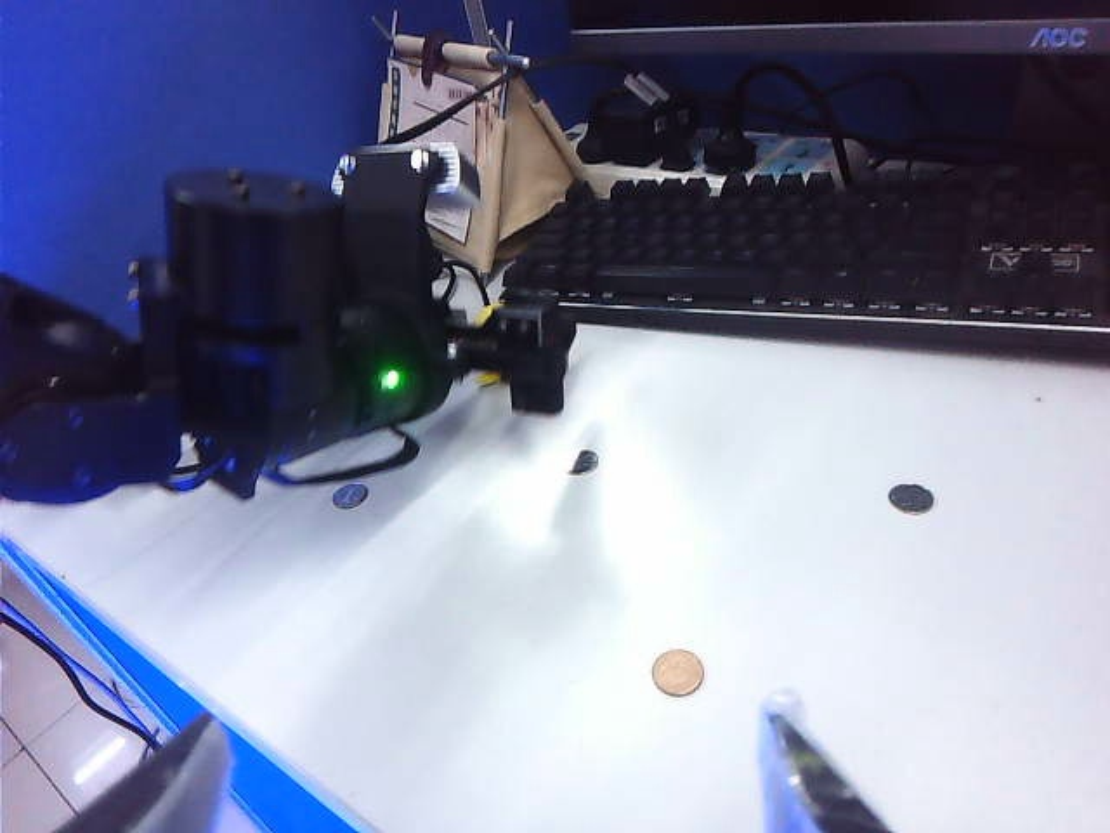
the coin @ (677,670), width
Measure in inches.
0.8 inches

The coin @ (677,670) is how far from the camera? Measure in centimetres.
31.4 centimetres

